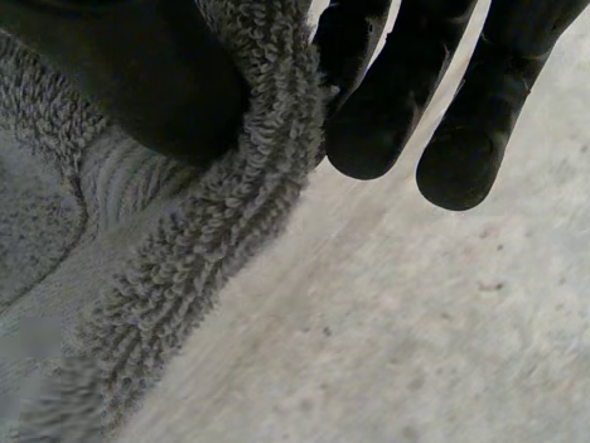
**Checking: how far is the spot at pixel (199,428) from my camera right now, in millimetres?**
Maybe 520 millimetres.

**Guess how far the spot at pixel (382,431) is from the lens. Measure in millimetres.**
Around 481 millimetres.

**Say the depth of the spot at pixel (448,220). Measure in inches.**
The camera is 21.6 inches from the spot at pixel (448,220).

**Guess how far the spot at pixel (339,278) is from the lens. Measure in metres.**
About 0.550 metres from the camera.

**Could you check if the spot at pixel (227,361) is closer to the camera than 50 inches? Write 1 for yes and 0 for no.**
1

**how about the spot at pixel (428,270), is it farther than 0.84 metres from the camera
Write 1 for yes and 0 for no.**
0

